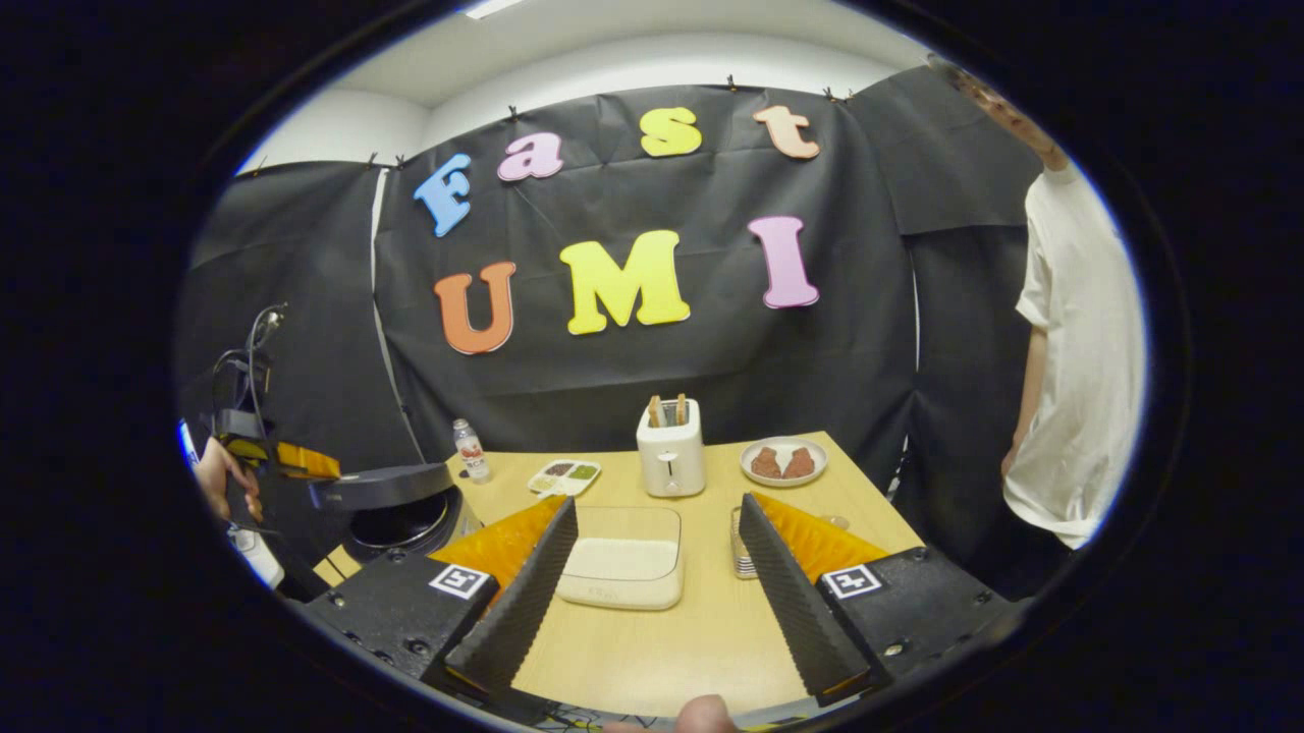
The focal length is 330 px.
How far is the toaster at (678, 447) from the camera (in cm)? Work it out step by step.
Real size ≈ 11.9 cm
Opposite edges: (639, 451), (702, 446)
Size in the image = √((702 − 639)² + (451 − 446)²) = 63 px
Depth = focal length × real size ÷ size in the image = 330 × 11.9 ÷ 63 = 62.3 cm
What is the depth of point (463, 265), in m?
0.860
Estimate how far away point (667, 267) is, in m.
0.906
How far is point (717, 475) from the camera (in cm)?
69.1
